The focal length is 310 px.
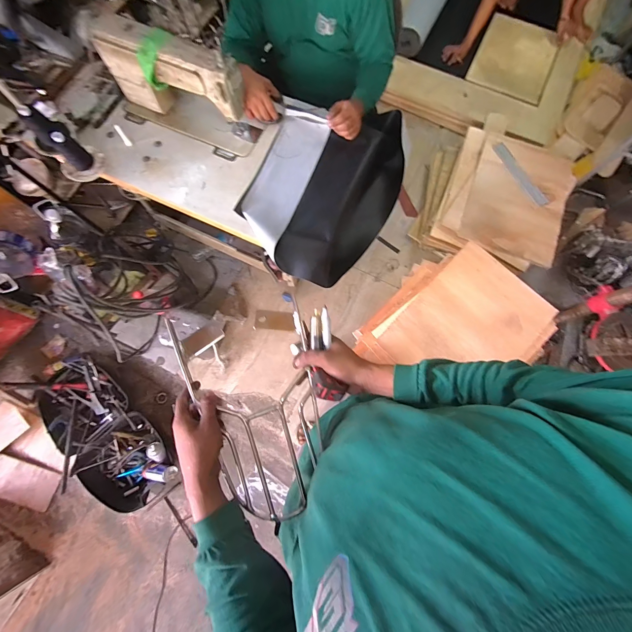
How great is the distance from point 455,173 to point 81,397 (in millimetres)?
2198

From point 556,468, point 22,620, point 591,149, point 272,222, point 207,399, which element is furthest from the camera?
point 591,149

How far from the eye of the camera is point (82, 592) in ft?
4.481

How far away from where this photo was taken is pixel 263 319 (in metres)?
0.578

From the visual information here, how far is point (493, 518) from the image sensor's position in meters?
0.188

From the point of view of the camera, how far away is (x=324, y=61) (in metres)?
1.088

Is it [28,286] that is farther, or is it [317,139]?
[28,286]

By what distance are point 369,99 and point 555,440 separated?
1.147m

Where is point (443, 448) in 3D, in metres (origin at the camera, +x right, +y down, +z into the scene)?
(0.102, 0.106, 0.246)

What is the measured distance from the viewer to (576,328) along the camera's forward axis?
1.576 metres

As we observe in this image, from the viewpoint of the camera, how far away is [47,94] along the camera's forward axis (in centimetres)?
105.4

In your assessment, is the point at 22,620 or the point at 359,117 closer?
the point at 359,117

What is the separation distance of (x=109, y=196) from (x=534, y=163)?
218.2 cm

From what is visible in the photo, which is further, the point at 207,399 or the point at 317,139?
the point at 317,139

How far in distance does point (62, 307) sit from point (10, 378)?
3.424ft

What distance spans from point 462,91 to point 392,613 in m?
2.408

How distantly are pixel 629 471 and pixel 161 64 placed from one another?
3.871 ft

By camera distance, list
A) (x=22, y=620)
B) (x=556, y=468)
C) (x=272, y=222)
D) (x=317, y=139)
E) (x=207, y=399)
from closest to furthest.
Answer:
(x=556, y=468), (x=207, y=399), (x=272, y=222), (x=317, y=139), (x=22, y=620)

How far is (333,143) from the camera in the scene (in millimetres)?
983

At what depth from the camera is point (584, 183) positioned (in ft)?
5.683

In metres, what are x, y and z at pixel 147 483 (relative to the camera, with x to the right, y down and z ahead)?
(-0.799, 0.797, 1.458)

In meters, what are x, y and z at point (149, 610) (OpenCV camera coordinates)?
(-0.758, 1.337, 1.397)

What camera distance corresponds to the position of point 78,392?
150.6 cm
